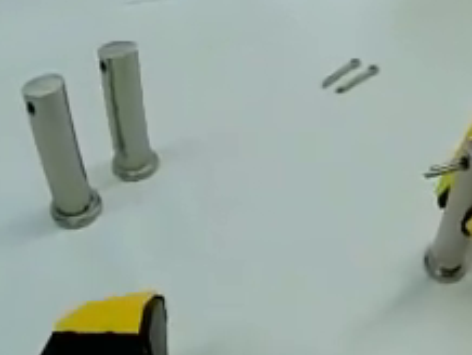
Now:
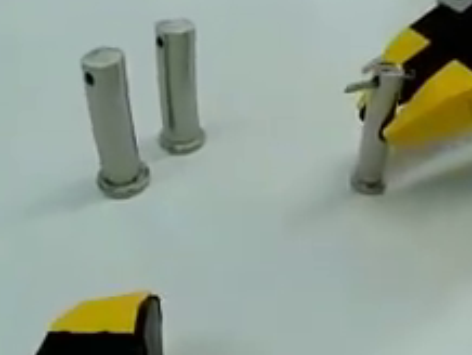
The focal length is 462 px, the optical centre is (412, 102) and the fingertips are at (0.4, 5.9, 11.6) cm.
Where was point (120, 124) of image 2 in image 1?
[66, 152]
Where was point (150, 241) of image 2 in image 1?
[105, 270]
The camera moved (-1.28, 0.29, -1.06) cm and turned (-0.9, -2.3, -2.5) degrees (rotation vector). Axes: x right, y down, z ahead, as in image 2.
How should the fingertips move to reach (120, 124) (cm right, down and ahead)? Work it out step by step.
In image 1: (66, 152)
Lens distortion: too large to triangulate
Depth ≈ 16.6 cm
Right of the camera ≈ -12.3 cm
Down from the camera ≈ 0.9 cm
Offset = (right, down, depth) - fingertips = (-12.3, 0.9, 16.6) - (0.4, 5.9, 11.6) = (-12.7, -5.0, 5.0) cm
Between the fingers? no
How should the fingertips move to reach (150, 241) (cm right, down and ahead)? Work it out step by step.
In image 1: (105, 270)
Lens distortion: too large to triangulate
Depth ≈ 16.1 cm
Right of the camera ≈ -10.8 cm
Down from the camera ≈ 5.7 cm
Offset = (right, down, depth) - fingertips = (-10.8, 5.7, 16.1) - (0.4, 5.9, 11.6) = (-11.2, -0.2, 4.5) cm
Between the fingers? no
